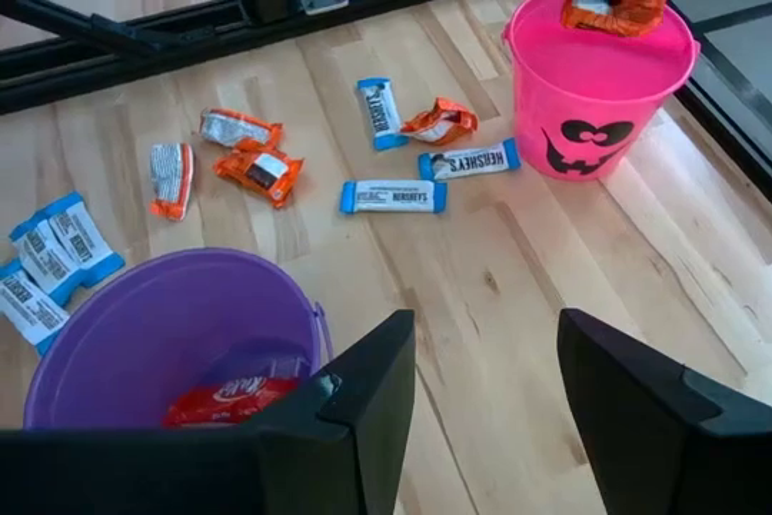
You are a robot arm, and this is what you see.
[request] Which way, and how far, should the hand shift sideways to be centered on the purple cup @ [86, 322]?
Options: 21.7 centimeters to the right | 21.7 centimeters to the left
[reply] 21.7 centimeters to the left
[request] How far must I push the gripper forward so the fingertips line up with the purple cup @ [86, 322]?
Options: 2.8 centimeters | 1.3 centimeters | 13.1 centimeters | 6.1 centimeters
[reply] 13.1 centimeters
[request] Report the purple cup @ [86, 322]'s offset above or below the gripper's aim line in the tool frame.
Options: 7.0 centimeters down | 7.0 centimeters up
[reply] 7.0 centimeters down
